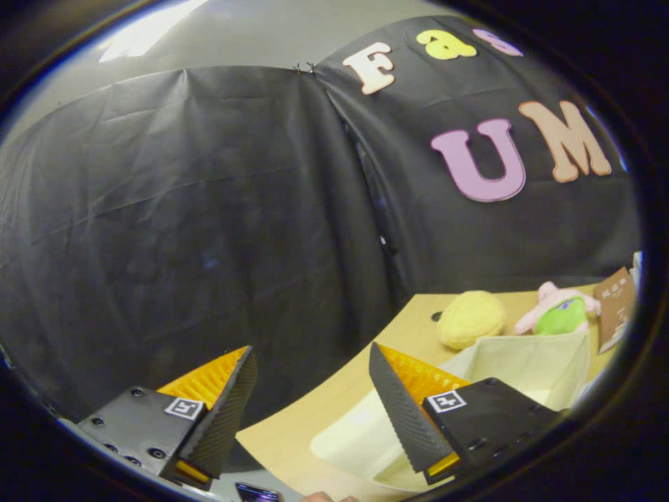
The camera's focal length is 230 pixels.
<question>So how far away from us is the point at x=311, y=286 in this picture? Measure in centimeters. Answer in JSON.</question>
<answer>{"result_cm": 73.9}</answer>
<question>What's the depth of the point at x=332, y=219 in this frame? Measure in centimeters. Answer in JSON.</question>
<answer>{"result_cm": 88.3}</answer>
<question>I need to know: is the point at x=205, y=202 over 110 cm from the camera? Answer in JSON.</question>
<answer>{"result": false}</answer>
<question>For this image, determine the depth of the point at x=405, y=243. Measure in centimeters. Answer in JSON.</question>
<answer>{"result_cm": 96.5}</answer>
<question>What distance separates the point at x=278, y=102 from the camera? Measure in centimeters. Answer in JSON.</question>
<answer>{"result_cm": 75.8}</answer>
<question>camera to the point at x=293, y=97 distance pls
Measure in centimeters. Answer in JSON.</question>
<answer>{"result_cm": 81.4}</answer>
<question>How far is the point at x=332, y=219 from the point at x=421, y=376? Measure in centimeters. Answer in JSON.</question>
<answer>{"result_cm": 82.1}</answer>
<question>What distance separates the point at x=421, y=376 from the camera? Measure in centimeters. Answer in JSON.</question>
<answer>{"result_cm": 9.1}</answer>
